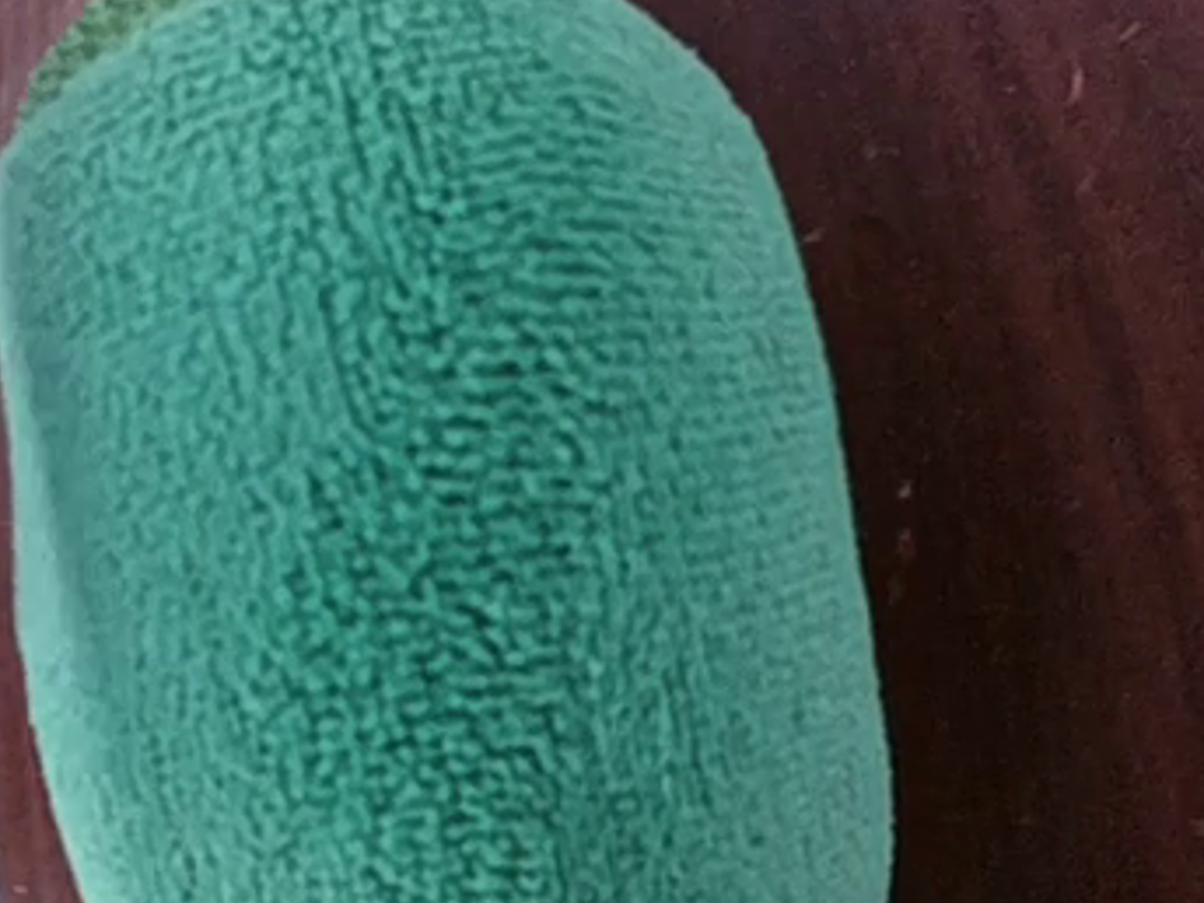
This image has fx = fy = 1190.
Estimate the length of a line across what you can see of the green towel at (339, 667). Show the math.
Actual size ≈ 5.4 cm
Opposite edges: (28, 693), (869, 625)
Apparent size = sqrt((869 - 28)^2 + (693 - 625)^2) = 844 px
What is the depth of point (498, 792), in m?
0.062
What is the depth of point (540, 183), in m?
0.061
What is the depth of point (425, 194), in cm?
6.0
